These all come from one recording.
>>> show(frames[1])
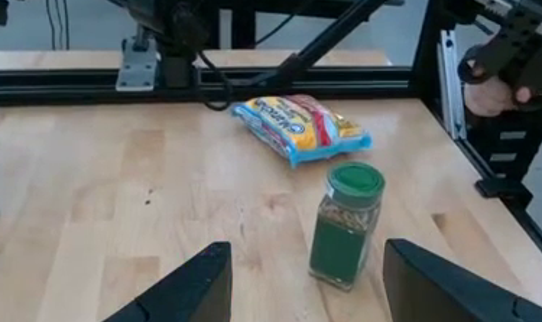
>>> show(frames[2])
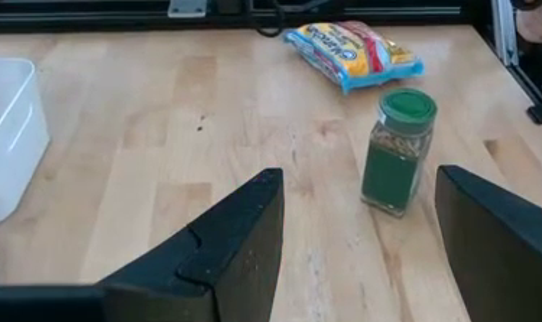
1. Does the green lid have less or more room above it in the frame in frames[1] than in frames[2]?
more
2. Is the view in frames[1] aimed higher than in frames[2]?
yes
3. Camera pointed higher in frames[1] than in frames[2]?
yes
